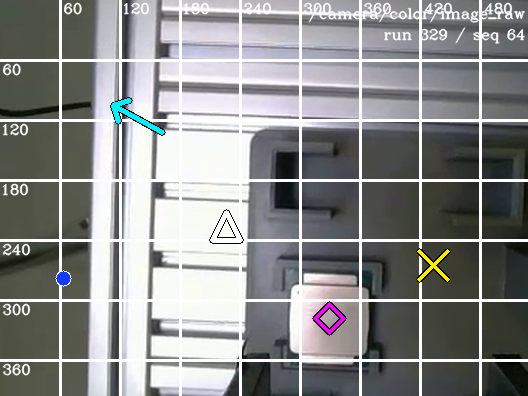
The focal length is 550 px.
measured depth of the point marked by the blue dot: 123.0 cm
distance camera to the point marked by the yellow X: 29.7 cm
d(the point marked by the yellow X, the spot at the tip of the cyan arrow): 20.2 cm
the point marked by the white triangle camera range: 32.1 cm
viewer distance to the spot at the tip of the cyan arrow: 32.7 cm
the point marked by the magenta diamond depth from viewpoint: 29.1 cm
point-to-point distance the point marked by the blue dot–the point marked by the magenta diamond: 104.9 cm
